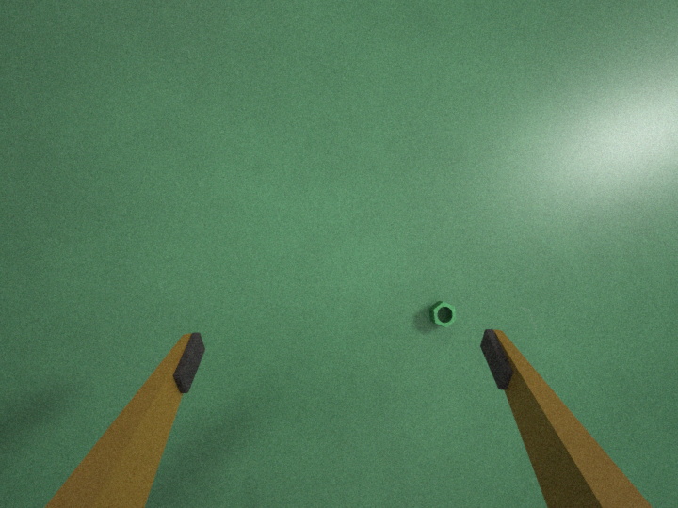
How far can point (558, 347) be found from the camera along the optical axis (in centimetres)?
16.4

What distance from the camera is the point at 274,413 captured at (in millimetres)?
140

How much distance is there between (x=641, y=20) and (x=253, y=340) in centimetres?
25.1

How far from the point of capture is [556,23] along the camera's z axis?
177 millimetres

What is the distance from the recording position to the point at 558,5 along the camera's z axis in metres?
0.178

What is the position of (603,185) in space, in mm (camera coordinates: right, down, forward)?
(129, -33, 175)

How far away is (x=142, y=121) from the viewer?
0.457 ft

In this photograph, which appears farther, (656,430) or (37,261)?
(656,430)

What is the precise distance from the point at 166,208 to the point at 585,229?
7.41 inches

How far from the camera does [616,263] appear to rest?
173 mm

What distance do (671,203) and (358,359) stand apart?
0.586 ft

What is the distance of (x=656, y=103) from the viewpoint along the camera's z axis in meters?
0.184

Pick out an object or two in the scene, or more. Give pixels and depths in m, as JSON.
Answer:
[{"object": "nut", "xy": [449, 314], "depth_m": 0.153}]

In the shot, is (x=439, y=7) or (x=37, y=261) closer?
(x=37, y=261)

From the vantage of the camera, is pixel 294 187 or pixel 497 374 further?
pixel 294 187

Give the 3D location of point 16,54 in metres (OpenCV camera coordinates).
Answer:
(-0.120, -0.075, 0.133)

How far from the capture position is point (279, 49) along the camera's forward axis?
0.151 meters

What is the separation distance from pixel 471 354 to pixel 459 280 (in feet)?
0.107
